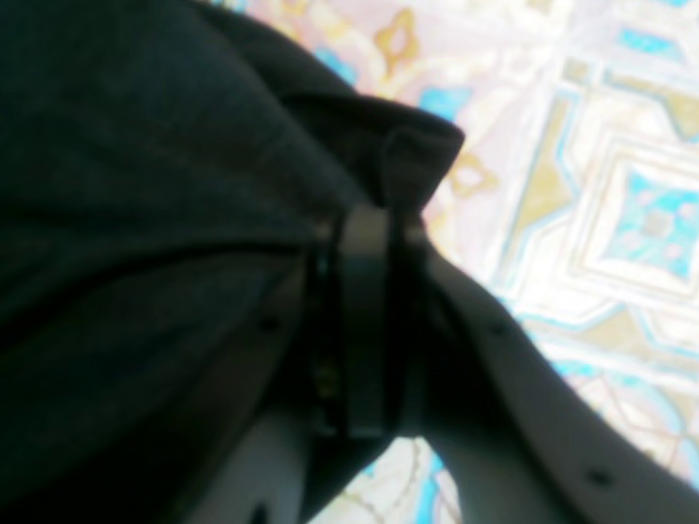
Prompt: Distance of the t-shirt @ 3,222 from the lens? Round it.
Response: Roughly 0.15m.

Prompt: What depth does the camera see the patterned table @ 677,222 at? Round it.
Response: Roughly 0.15m.

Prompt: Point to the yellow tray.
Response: I can't answer that: there isn't a yellow tray in the photo.

